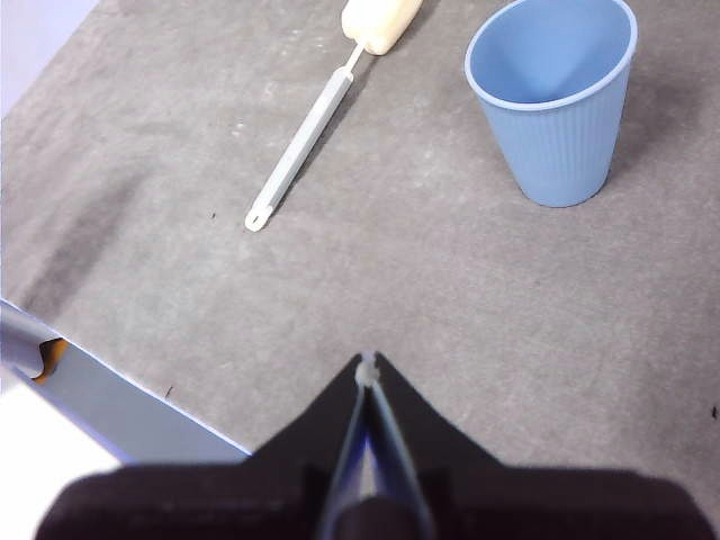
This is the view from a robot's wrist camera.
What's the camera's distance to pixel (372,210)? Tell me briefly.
The z-distance from the camera to pixel (372,210) is 15.5 inches.
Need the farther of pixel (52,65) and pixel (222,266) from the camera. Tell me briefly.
When pixel (52,65) and pixel (222,266) are compared by camera distance, the farther is pixel (52,65).
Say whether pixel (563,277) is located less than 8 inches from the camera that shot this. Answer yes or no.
no
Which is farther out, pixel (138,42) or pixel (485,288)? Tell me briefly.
Between pixel (485,288) and pixel (138,42), the one that lies farther from the camera is pixel (138,42).
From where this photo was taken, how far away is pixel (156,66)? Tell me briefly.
Pixel (156,66) sits 24.6 inches from the camera.
